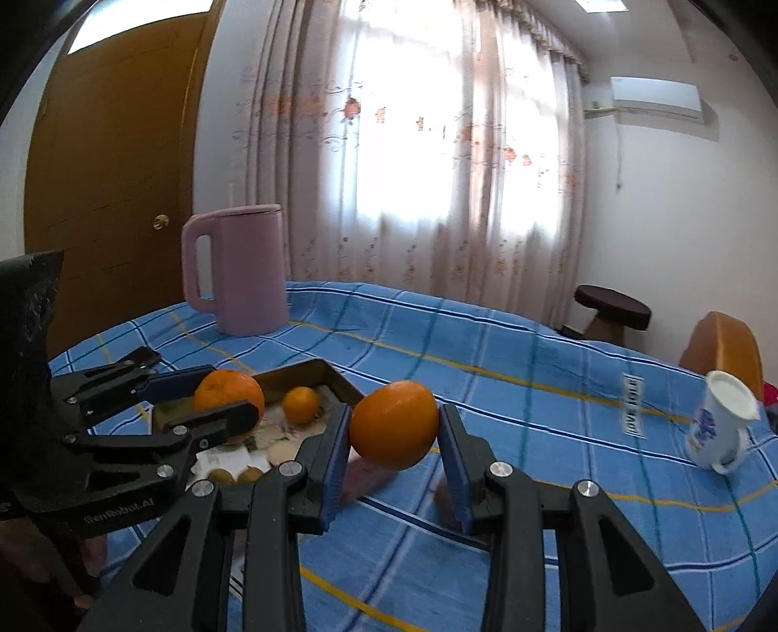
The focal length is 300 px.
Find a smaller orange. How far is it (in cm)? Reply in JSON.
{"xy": [301, 402], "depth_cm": 27.3}
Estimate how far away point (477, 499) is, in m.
0.068
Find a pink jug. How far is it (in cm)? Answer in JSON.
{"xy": [249, 304], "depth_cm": 44.7}
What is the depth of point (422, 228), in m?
1.302
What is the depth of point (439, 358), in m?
0.410
